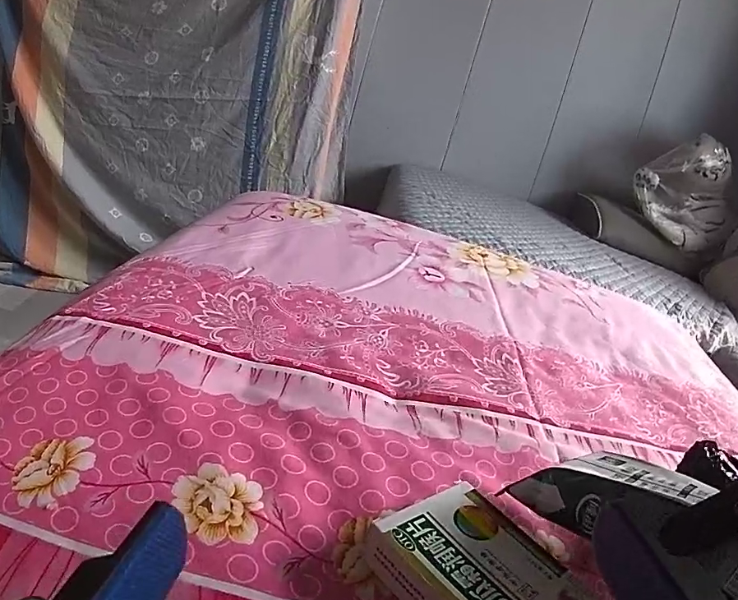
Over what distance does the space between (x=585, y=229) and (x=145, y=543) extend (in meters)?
2.051

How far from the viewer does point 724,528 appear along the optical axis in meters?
0.146

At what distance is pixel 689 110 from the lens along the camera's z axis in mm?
1860

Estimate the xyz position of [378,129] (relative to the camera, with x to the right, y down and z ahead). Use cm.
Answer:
(3.3, -68.5, 194.8)

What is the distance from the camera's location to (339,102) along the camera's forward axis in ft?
4.823

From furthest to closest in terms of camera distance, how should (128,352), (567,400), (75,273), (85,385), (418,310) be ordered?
(75,273) → (418,310) → (567,400) → (128,352) → (85,385)

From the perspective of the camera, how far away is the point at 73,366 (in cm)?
28.9

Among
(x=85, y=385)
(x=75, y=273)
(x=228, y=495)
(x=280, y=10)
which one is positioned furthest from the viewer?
(x=75, y=273)

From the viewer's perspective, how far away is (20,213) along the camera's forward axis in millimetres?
1439

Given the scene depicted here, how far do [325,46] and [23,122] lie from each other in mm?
1017

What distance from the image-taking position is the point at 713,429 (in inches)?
16.23

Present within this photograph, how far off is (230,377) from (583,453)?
0.260 m

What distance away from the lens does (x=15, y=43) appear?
1206mm

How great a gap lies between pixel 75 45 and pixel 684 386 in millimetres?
1754

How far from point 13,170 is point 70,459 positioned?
1.667m

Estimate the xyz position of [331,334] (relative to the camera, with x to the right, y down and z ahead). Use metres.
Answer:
(-0.030, 0.028, 0.409)

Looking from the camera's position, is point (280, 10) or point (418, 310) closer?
point (418, 310)

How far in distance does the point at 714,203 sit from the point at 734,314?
584mm

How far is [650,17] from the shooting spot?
5.568 feet

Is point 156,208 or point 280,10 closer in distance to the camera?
point 280,10

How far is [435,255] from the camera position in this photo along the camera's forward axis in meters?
0.640

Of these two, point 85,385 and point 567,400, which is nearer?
point 85,385

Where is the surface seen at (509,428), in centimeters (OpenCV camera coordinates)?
(10.2, 9.3, 35.1)
